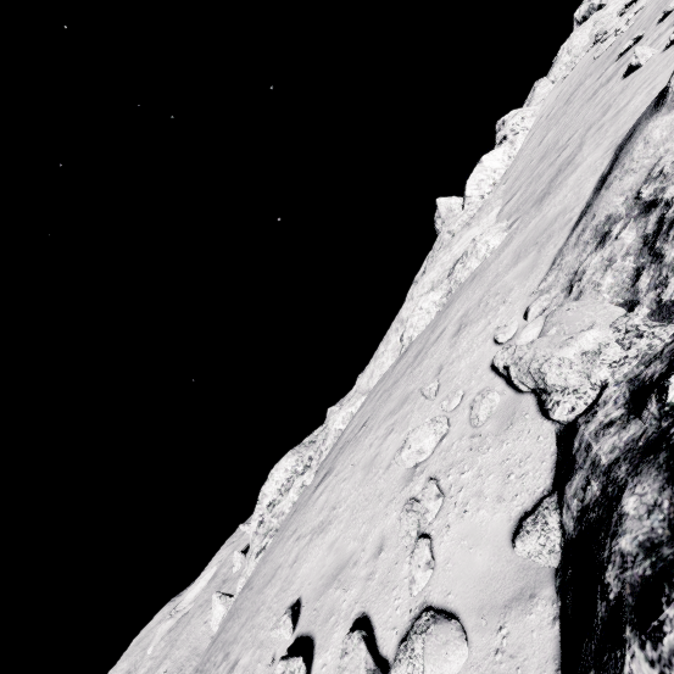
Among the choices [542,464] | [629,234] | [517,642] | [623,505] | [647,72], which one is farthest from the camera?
[647,72]

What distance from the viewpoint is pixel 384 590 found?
5.62 m

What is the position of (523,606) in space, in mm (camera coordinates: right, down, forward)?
(1858, 2667, 3812)

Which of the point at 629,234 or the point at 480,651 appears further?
the point at 629,234

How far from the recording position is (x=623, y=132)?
9578 millimetres

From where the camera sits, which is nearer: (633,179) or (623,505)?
(623,505)

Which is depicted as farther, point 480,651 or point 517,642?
point 480,651

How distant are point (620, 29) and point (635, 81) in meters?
11.3

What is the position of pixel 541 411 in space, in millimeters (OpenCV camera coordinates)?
(2888, 1042, 5397)

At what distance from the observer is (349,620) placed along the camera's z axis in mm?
5835

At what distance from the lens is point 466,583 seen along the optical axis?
4.55 metres

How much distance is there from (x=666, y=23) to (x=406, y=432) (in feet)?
56.9

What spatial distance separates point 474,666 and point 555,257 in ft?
23.7

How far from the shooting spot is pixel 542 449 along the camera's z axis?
493 cm

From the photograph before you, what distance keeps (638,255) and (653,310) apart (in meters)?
1.14

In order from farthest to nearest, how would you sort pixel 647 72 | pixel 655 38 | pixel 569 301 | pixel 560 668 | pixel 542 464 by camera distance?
pixel 655 38 → pixel 647 72 → pixel 569 301 → pixel 542 464 → pixel 560 668

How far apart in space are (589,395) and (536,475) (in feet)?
3.82

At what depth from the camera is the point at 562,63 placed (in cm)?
4107

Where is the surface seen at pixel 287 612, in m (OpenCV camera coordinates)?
(-0.91, 5.14, 7.30)

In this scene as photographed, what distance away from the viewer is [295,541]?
1050 centimetres

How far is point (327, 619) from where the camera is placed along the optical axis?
6398mm

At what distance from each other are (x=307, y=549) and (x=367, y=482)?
2374 millimetres

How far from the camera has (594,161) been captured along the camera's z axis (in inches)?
385
